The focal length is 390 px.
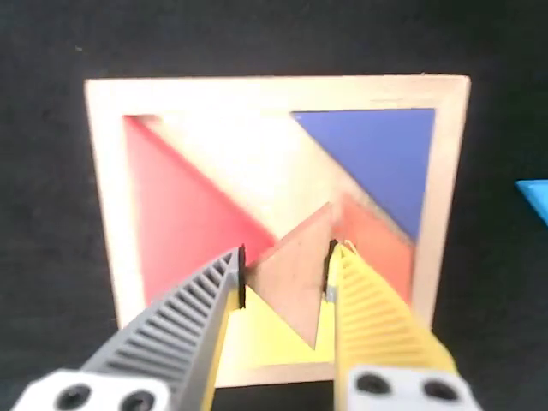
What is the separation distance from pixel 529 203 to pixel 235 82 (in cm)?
11.9

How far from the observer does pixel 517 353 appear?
6.69 inches

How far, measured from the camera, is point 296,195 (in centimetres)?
14.0

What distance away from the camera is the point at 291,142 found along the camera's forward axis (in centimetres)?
13.5

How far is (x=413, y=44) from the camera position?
0.418 feet

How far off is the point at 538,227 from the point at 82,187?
17.1 centimetres

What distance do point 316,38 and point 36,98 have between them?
9.2cm

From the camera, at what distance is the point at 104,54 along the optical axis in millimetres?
123

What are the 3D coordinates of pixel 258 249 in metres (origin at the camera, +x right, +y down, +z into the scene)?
(-0.002, 0.018, 0.141)

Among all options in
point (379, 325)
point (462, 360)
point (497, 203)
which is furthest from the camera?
point (462, 360)

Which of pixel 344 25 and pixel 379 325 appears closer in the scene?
pixel 379 325

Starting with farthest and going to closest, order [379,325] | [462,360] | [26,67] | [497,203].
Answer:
[462,360] → [497,203] → [26,67] → [379,325]

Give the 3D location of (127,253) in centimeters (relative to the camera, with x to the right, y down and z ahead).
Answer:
(-5.0, 1.9, 14.2)

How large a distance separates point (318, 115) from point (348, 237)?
4.7 centimetres

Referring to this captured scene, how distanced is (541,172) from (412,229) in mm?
52

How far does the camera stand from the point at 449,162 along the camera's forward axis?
139mm

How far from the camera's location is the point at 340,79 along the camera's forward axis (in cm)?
12.9

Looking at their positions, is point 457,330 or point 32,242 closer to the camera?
point 32,242

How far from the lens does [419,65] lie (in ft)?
0.425

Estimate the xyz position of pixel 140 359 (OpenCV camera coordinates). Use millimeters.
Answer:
(-26, 33, 83)

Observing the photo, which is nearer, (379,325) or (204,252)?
(379,325)

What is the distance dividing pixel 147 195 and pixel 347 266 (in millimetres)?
71

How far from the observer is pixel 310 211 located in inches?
5.60
